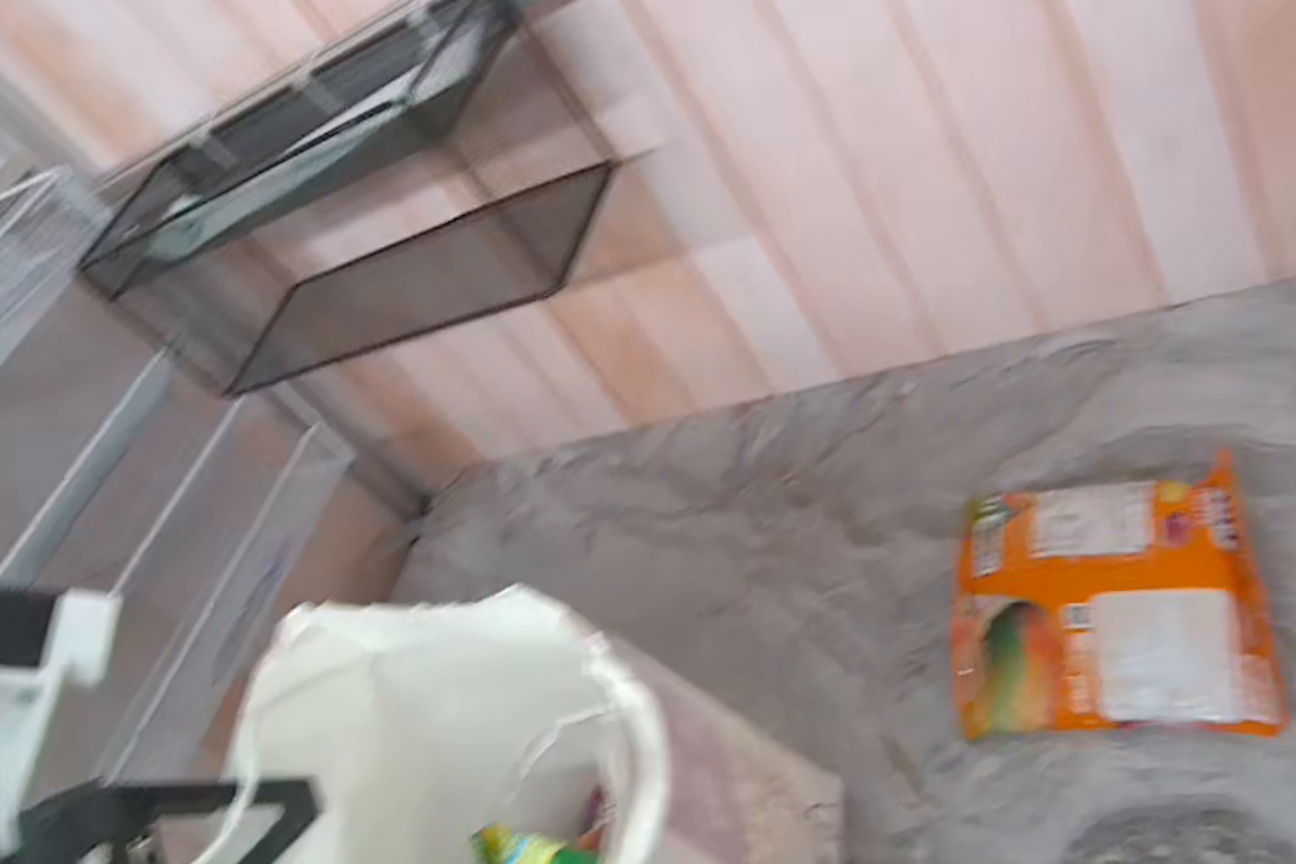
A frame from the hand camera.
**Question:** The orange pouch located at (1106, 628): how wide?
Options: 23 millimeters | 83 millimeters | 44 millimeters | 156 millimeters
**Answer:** 156 millimeters

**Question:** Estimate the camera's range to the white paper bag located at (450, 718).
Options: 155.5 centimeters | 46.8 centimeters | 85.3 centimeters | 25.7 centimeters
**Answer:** 46.8 centimeters

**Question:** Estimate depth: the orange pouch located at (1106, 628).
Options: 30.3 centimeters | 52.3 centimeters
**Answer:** 52.3 centimeters

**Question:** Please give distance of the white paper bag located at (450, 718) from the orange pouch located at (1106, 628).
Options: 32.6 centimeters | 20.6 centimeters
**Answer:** 32.6 centimeters

